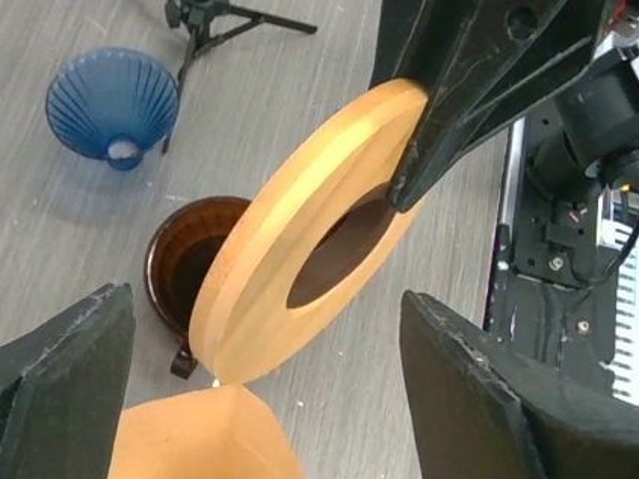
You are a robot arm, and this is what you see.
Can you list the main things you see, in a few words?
Wooden ring, ribbed cone, brown cup-like object, pale wooden piece, tripod-like stand, robot parts

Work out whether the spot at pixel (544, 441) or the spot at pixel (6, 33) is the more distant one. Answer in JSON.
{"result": "spot at pixel (6, 33)"}

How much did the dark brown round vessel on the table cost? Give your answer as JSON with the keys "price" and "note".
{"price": null, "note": "I can't tell the price from a photo"}

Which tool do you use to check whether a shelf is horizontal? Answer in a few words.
A spirit level

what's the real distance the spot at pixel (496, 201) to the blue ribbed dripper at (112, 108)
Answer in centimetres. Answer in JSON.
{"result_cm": 33.5}

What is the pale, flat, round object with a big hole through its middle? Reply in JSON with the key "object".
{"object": "wooden ring"}

